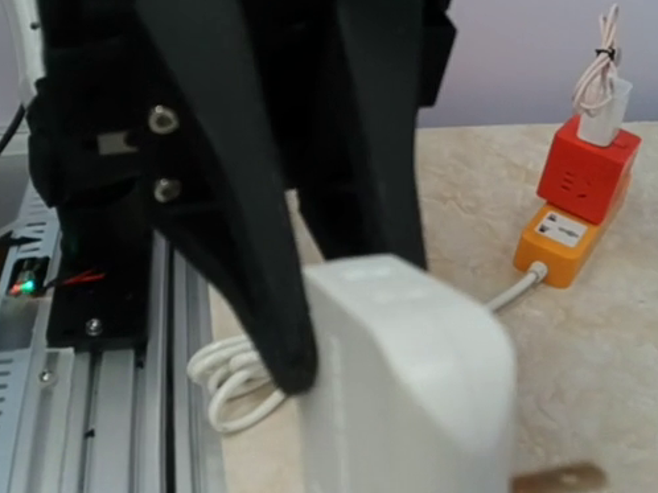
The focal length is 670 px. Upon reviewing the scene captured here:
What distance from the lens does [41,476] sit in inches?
14.12

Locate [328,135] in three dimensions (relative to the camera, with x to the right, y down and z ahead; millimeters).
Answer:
(0, -24, 147)

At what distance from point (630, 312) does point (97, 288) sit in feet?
1.31

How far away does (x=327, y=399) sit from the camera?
10.5 cm

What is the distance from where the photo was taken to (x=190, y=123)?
0.12 metres

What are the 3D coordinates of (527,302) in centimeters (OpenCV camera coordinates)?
(14.9, 4.1, 49.3)

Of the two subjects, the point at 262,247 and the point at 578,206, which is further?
the point at 578,206

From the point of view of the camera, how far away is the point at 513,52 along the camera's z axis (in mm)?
698

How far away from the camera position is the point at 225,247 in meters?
0.14

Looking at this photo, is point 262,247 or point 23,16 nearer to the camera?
point 262,247

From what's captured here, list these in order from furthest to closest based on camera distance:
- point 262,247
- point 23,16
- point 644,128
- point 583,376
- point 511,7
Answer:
point 644,128 > point 511,7 > point 583,376 > point 23,16 > point 262,247

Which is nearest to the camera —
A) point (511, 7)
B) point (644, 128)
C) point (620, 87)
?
point (620, 87)

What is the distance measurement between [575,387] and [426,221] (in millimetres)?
194

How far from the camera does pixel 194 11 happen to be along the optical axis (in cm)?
12.2

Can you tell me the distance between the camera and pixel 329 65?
0.448ft

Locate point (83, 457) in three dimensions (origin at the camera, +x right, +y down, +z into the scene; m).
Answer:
(-0.145, 0.125, 0.375)

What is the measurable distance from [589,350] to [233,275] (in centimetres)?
38.8

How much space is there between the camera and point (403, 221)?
11.8 centimetres

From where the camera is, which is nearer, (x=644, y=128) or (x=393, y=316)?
(x=393, y=316)

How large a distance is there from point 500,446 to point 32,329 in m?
0.44

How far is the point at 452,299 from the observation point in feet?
0.29

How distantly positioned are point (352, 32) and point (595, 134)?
414 mm

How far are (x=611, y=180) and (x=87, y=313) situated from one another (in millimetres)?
396
